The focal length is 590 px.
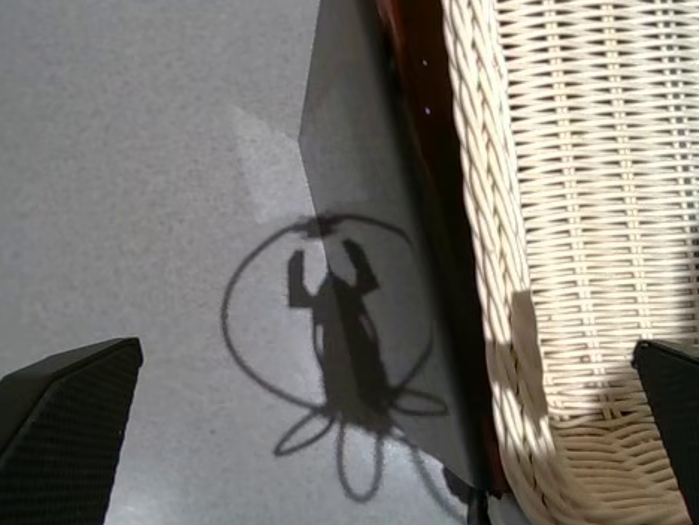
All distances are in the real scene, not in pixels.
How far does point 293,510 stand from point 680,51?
0.522 metres

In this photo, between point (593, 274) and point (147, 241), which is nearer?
point (593, 274)

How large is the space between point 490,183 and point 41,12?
0.621 metres

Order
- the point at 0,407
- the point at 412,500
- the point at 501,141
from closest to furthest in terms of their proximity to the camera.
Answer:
the point at 0,407, the point at 501,141, the point at 412,500

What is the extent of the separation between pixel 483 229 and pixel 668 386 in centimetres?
10.5

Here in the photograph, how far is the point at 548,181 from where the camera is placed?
0.255 meters

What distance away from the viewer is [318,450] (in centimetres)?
59.5

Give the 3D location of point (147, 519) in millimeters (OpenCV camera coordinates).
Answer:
(-217, 275, 598)

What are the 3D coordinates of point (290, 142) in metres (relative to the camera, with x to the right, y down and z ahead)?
(-0.061, -0.122, 0.609)

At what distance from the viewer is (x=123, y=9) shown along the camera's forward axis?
2.039 ft

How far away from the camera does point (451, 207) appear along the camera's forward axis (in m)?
0.241

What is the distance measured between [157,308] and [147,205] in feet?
0.358

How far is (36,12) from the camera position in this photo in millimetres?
627

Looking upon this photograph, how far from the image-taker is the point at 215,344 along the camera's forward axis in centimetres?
60.3

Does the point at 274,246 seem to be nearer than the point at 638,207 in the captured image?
No

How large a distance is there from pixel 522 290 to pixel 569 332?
0.219 feet

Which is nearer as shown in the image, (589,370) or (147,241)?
(589,370)

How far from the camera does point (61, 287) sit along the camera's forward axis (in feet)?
2.005

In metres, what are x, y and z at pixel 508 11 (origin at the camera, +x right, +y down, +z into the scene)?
(0.067, -0.106, 0.256)

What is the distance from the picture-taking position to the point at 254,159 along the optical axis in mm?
609

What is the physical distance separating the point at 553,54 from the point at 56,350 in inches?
22.18

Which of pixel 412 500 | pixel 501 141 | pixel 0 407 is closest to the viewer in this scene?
pixel 0 407

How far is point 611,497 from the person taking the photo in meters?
0.208
